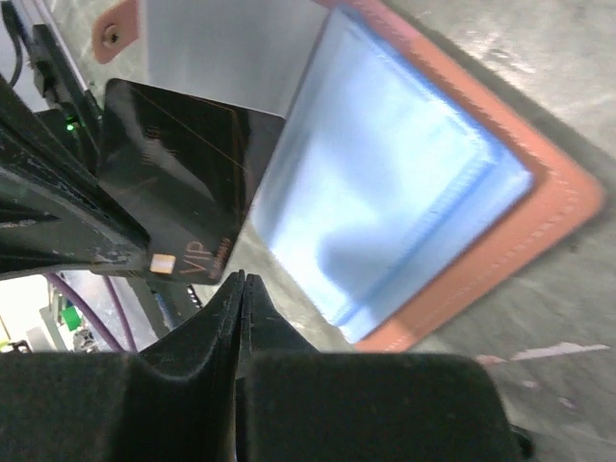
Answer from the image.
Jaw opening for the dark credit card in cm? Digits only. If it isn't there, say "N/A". 5.2
